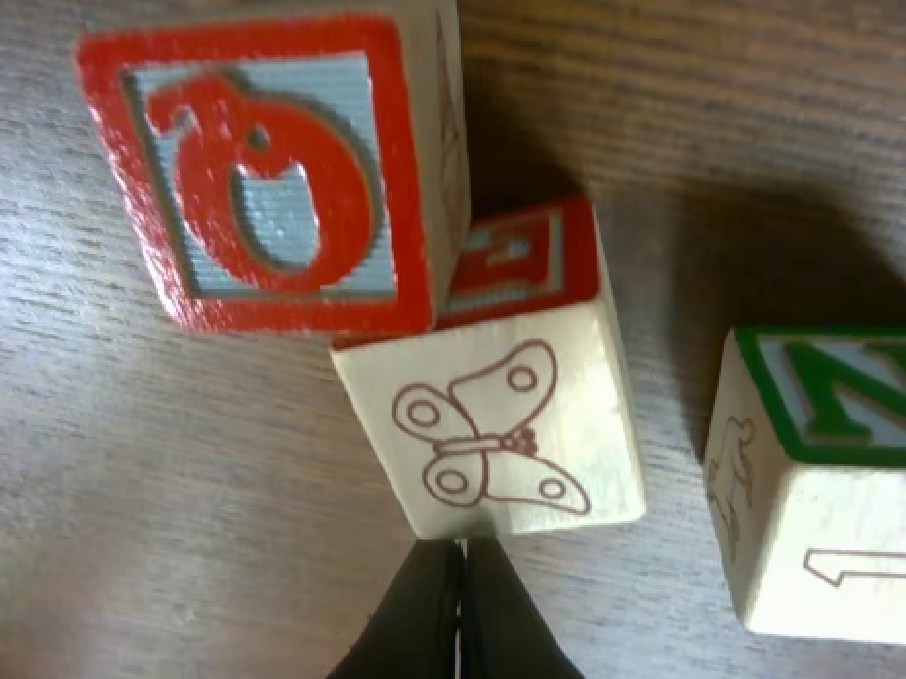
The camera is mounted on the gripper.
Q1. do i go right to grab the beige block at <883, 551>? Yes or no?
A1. yes

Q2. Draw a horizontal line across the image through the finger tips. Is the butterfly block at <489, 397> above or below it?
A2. above

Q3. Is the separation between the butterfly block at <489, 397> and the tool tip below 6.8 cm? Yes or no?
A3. yes

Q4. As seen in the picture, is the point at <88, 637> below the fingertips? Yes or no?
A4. yes

